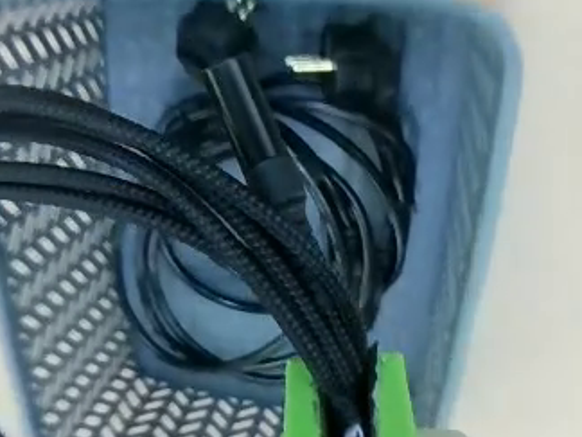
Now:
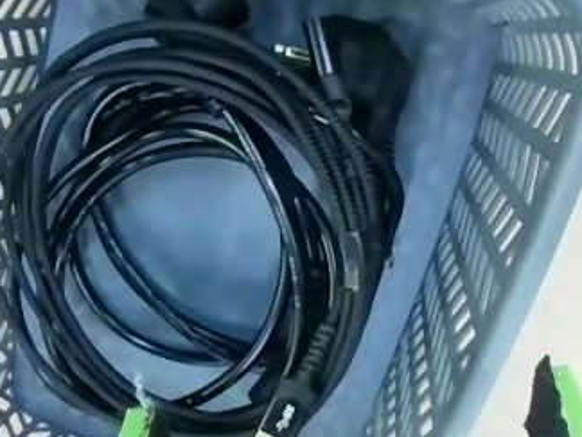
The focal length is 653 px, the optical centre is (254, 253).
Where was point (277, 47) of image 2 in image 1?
[288, 60]
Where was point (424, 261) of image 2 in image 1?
[443, 200]
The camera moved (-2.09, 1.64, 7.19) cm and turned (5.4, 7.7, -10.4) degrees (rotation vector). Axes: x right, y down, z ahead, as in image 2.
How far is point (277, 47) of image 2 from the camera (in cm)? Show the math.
Match in image 1: (288, 60)
Lens distortion: too large to triangulate
Estimated depth ≈ 26.2 cm
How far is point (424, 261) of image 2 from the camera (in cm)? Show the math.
Match in image 1: (443, 200)
Lens distortion: too large to triangulate
Estimated depth ≈ 29.4 cm
